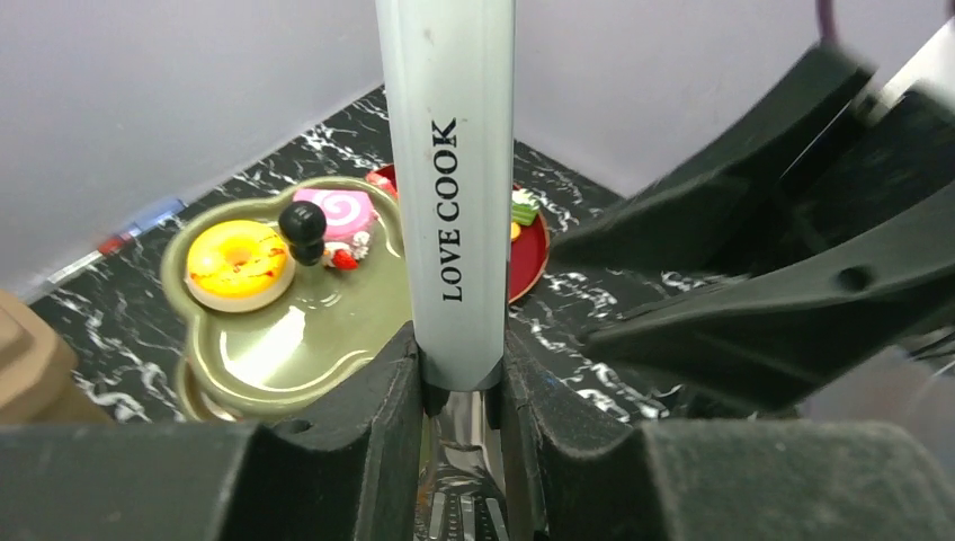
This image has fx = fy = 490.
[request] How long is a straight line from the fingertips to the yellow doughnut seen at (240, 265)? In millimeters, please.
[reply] 225 mm.
